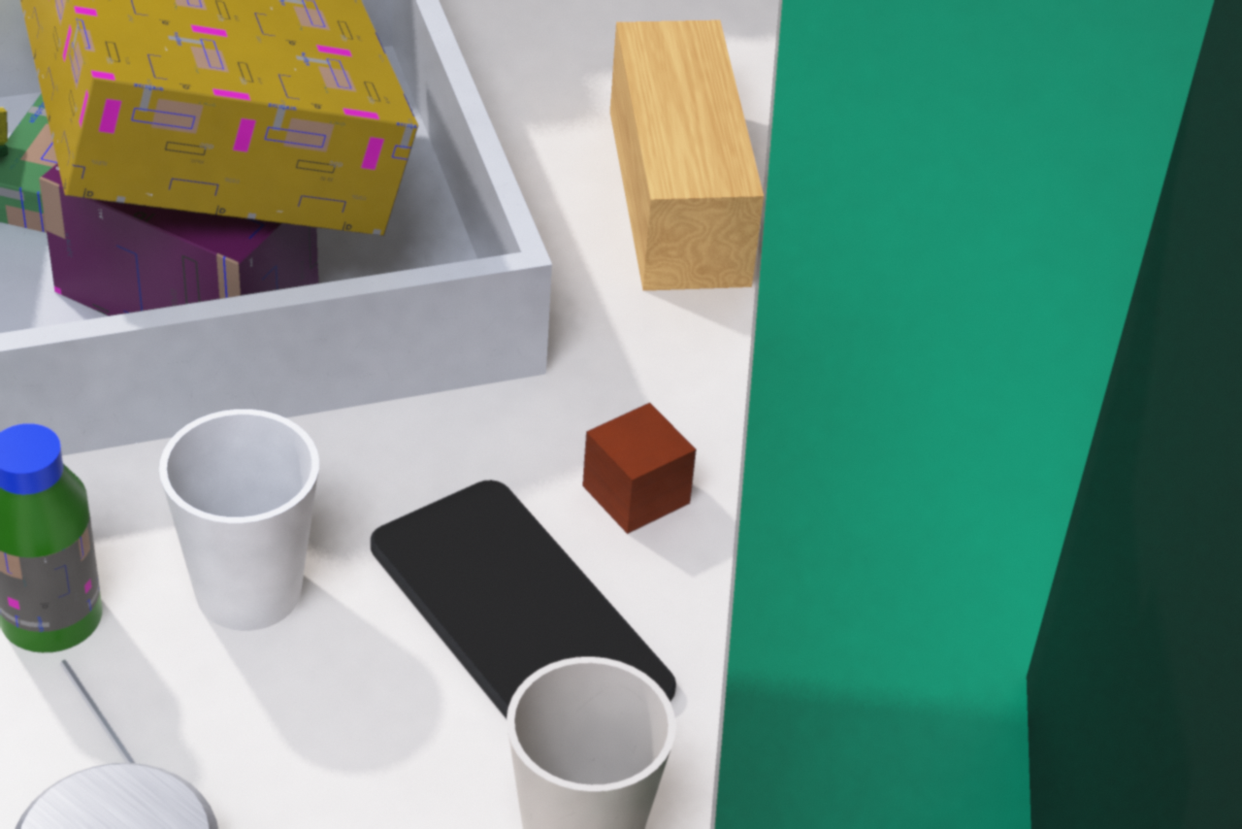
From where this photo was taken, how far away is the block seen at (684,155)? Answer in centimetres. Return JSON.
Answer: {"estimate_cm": 129.5}
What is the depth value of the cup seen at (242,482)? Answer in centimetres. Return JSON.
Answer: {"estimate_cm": 113.3}
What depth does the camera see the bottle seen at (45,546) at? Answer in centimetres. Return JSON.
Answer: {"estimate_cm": 106.4}
